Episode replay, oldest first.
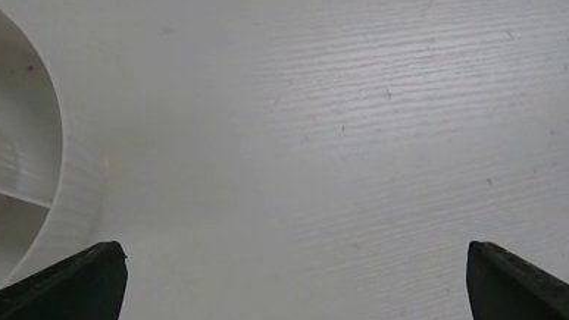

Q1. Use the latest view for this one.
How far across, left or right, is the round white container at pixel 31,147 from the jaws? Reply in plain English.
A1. For the round white container at pixel 31,147: 5.3 inches left.

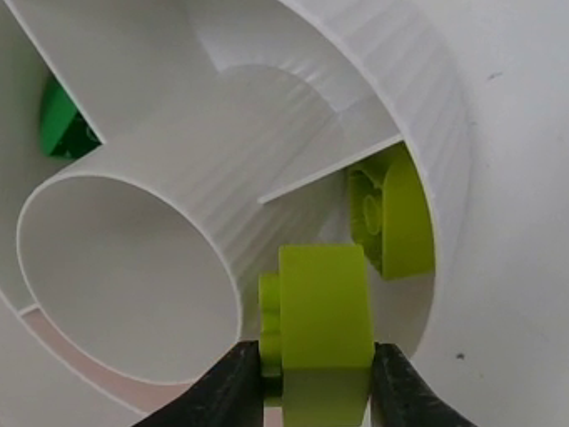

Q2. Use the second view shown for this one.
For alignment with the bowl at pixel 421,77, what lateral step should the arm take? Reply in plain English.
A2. Just about 1.0 inches right.

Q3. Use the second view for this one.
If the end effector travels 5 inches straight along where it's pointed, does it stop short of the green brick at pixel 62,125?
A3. no

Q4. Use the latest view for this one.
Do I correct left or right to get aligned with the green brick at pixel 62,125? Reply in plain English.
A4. It's left for the green brick at pixel 62,125.

